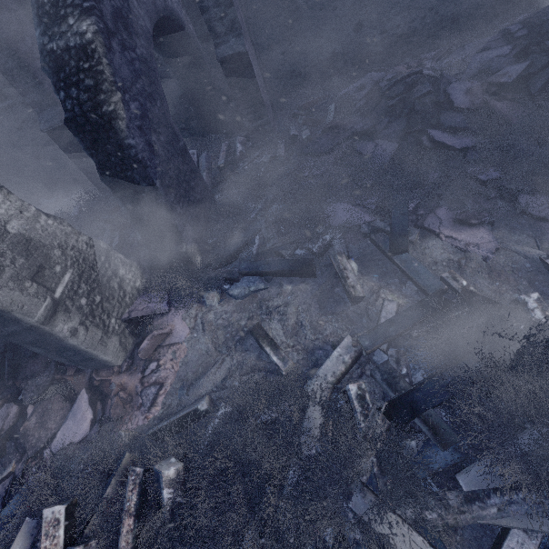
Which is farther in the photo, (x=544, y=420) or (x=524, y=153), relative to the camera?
(x=524, y=153)

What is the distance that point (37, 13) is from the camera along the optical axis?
11.4 feet

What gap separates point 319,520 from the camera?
8.14 feet

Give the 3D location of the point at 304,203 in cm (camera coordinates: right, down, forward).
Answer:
(52, -128, 516)

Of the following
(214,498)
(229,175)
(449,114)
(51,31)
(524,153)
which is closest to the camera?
(214,498)

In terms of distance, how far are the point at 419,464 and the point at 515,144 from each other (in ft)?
15.9

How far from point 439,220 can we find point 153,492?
15.9 ft

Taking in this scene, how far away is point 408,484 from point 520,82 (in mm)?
6279

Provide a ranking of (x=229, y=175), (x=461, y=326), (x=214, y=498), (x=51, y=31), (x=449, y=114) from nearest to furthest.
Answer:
(x=214, y=498) → (x=461, y=326) → (x=51, y=31) → (x=449, y=114) → (x=229, y=175)

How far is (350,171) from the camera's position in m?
4.76

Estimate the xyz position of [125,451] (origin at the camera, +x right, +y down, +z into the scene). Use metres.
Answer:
(-1.75, 2.08, 3.44)

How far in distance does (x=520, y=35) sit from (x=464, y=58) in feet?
3.27

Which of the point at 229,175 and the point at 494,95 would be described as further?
the point at 229,175

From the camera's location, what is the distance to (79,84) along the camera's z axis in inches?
139

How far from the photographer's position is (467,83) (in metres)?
5.02

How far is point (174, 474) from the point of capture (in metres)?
2.99

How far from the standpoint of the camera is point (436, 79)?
582cm

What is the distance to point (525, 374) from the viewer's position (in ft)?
8.51

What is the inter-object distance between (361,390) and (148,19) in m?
6.20

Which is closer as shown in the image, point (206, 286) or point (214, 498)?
point (214, 498)

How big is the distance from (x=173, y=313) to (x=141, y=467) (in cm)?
210

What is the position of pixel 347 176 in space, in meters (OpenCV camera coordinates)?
(1.24, -1.67, 4.93)

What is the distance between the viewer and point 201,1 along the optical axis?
16.6ft
